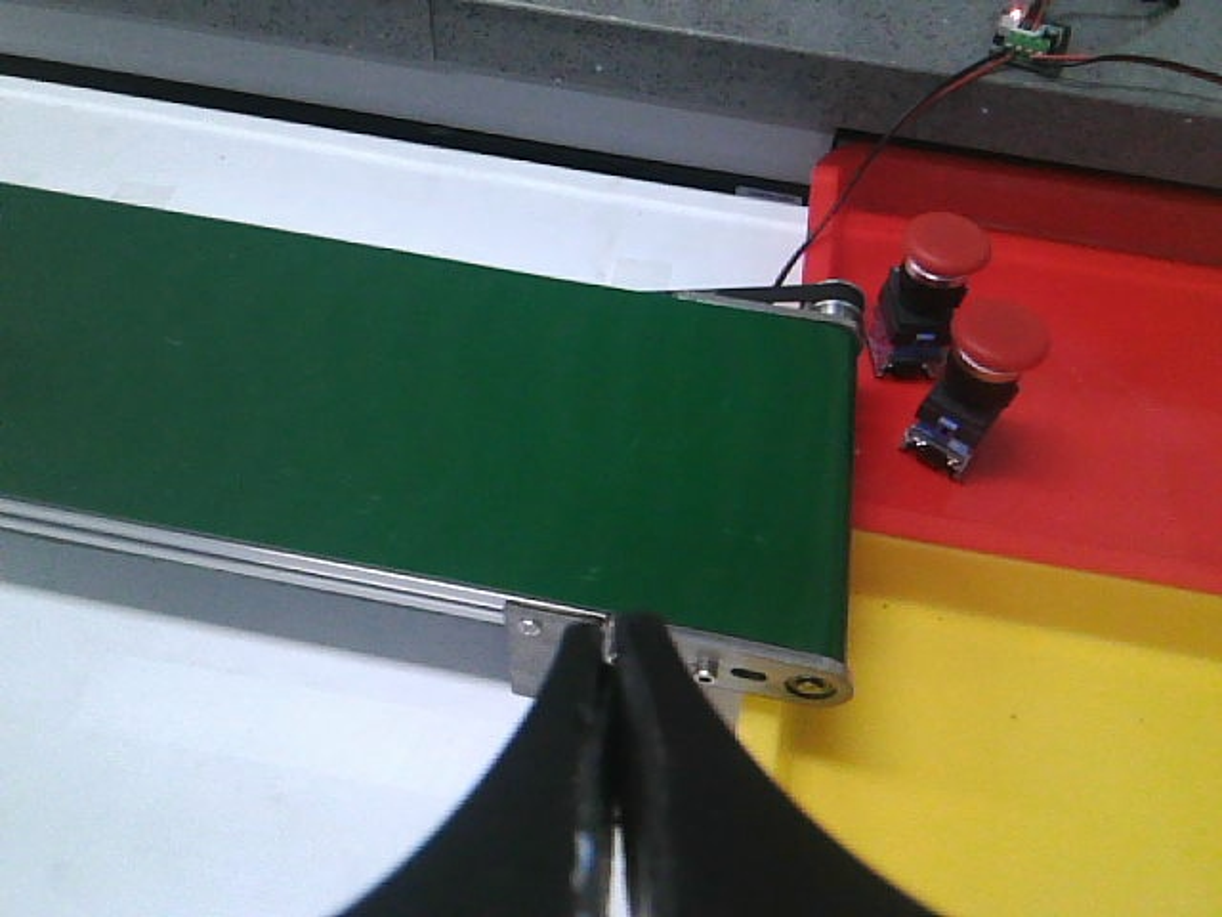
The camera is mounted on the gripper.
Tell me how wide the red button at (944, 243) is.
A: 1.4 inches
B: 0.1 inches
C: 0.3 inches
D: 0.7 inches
A: 1.4 inches
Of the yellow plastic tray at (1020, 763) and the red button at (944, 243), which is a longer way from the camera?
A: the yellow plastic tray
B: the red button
B: the red button
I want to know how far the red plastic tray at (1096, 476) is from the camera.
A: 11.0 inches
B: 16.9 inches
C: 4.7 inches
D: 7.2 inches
B: 16.9 inches
